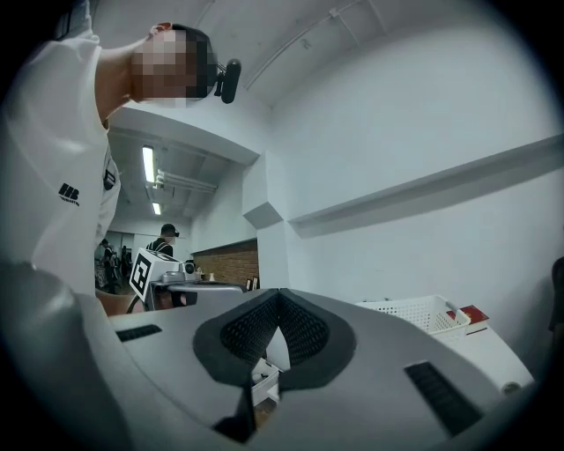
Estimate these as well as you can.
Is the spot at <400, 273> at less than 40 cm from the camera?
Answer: no
